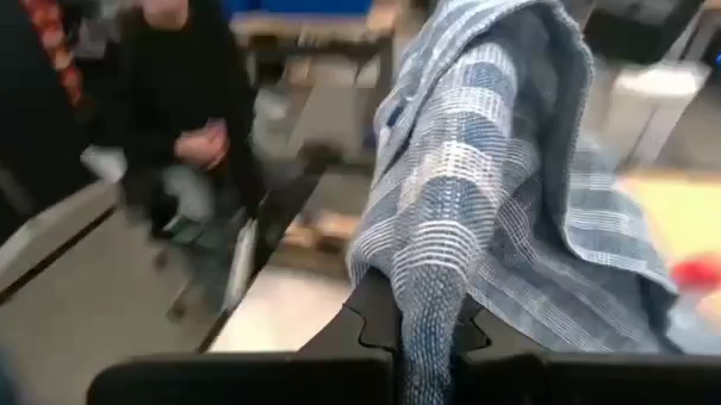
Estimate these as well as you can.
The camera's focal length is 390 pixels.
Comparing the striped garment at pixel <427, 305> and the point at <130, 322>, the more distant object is the point at <130, 322>.
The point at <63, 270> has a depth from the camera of 189 centimeters.
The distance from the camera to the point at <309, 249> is 81 centimeters.
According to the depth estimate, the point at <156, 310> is 171 centimeters from the camera.
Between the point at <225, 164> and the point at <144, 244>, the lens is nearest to the point at <225, 164>.
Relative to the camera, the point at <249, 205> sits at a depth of 74 centimeters.
